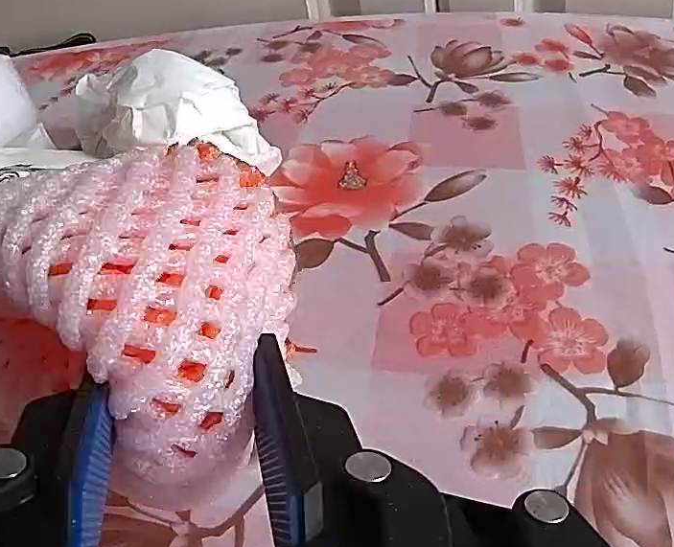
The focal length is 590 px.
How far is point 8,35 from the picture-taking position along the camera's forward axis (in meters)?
0.484

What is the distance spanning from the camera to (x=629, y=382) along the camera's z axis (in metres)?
0.179

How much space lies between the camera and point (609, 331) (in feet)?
0.634

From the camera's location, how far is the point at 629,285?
207 mm

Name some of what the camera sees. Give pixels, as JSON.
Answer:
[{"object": "foam fruit net", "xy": [141, 276]}]

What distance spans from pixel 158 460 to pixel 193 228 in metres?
0.049

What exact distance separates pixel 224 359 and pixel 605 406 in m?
0.129

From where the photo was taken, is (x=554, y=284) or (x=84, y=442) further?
(x=554, y=284)

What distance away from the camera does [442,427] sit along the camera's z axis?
177mm

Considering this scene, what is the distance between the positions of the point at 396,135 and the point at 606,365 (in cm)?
15.8

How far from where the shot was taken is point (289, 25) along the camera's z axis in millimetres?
412

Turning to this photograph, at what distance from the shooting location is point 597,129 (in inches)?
10.88

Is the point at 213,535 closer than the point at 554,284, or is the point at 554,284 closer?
the point at 213,535

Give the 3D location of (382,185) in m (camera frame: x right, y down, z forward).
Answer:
(0.021, -0.039, 0.263)

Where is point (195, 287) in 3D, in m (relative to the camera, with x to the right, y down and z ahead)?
(-0.028, 0.003, 0.115)

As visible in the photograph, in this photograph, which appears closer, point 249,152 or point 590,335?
point 590,335

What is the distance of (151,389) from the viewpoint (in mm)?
104
